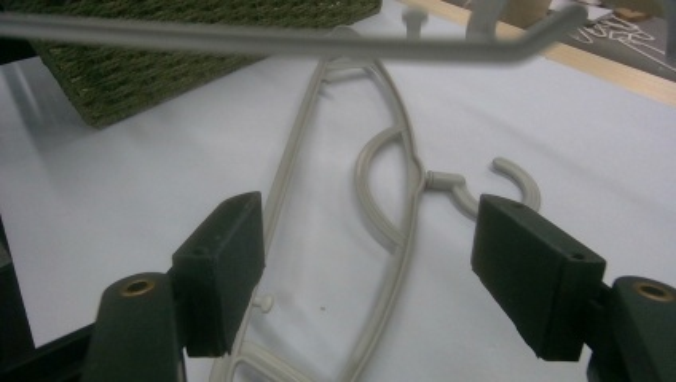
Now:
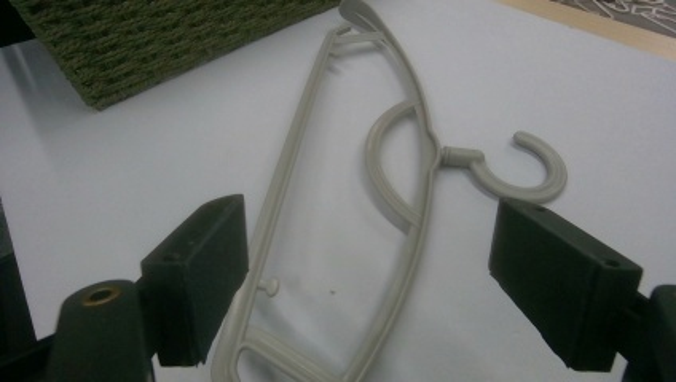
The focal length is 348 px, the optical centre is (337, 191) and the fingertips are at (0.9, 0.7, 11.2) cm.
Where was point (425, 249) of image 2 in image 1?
[409, 268]
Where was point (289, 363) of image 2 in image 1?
[282, 376]
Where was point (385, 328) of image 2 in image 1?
[372, 341]
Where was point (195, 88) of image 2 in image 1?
[192, 109]
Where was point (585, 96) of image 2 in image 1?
[559, 124]
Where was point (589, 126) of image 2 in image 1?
[561, 153]
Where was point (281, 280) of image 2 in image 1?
[275, 297]
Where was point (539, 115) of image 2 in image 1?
[516, 142]
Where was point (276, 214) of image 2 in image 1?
[270, 233]
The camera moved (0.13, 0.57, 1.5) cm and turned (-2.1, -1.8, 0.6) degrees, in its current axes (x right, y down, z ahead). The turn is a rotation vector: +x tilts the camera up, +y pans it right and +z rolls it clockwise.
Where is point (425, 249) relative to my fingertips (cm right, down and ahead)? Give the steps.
Same point in image 1: (409, 268)
Lens distortion: small
Corrected for the turn = (409, 268) rotated by (2.1, 1.8, -0.6) degrees = (421, 254)
Parallax in y = 254 - 249 = 5 px, too small to triangulate
Estimated depth ~ 20.2 cm
Right of the camera = (x - centre x) * depth / focal length = (425 - 337) * 20.2 / 348 = 5.1 cm
Down from the camera = (y - centre y) * depth / focal length = (249 - 191) * 20.2 / 348 = 3.4 cm
From the fingertips = (right, down, depth) - fingertips = (5.1, 3.4, 20.2) - (0.9, 0.7, 11.2) = (4.2, 2.7, 9.0) cm
Between the fingers? no
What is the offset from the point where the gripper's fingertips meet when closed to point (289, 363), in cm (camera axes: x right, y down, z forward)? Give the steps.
Same point in image 1: (282, 376)
Lens distortion: small
Corrected for the turn = (282, 376) rotated by (2.1, 1.8, -0.6) degrees = (296, 360)
Parallax in x = 296 - 289 = 7 px, too small to triangulate
Estimated depth ~ 16.6 cm
Right of the camera = (x - centre x) * depth / focal length = (289 - 337) * 16.6 / 348 = -2.3 cm
Down from the camera = (y - centre y) * depth / focal length = (363 - 191) * 16.6 / 348 = 8.2 cm
From the fingertips = (right, down, depth) - fingertips = (-2.3, 8.2, 16.6) - (0.9, 0.7, 11.2) = (-3.2, 7.5, 5.4) cm
Between the fingers? no
